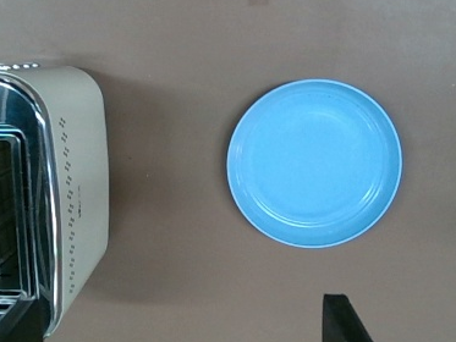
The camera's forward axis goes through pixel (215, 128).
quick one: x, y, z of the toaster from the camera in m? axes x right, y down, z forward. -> (-0.160, 0.000, 0.383)
